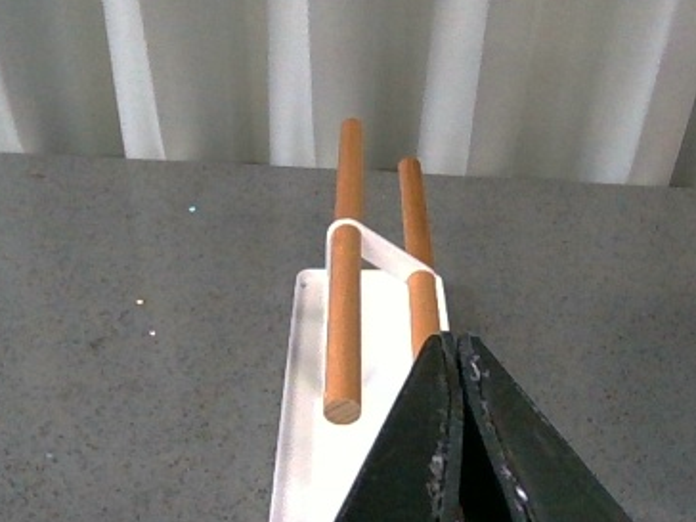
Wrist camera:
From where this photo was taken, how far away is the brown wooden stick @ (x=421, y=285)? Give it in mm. 388 mm
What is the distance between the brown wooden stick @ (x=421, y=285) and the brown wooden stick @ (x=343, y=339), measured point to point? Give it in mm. 86 mm
